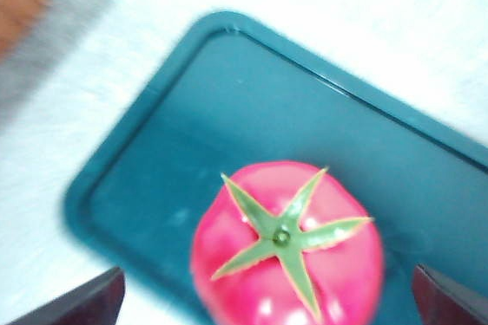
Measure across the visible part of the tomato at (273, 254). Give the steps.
Actual size ≈ 7.5 cm
Edge pixels: (201, 218), (376, 307)
Size in pixels = √((376 - 201)² + (307 - 218)²) = 196 px
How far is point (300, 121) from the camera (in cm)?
21.9
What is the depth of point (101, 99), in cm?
23.3
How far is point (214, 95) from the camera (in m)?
0.23
